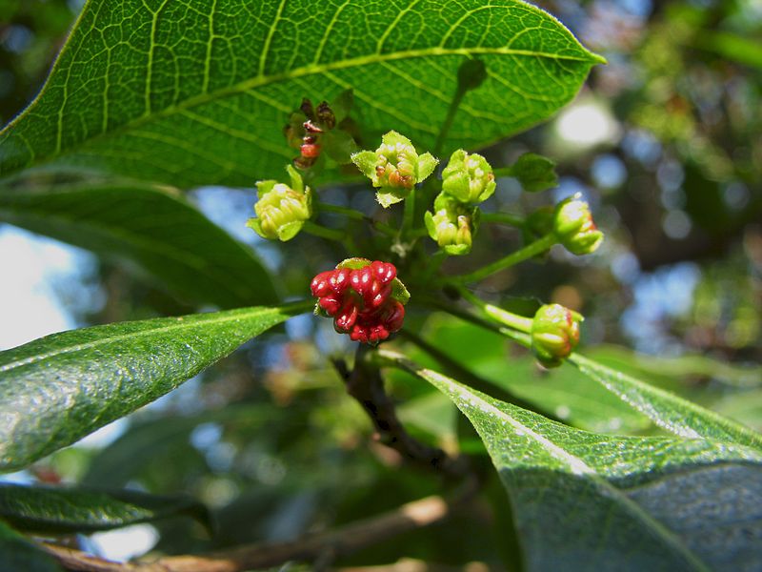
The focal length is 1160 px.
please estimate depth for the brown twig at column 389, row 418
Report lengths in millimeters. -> 157 mm
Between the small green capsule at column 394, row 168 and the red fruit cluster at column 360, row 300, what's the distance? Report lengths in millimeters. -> 18 mm
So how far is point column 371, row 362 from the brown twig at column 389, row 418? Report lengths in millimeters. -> 9 mm
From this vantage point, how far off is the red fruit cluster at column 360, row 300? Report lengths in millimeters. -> 142 mm
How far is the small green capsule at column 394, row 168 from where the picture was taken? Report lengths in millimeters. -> 146 mm
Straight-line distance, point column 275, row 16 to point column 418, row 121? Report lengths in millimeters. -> 27 mm
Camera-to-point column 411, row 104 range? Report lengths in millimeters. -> 161 mm
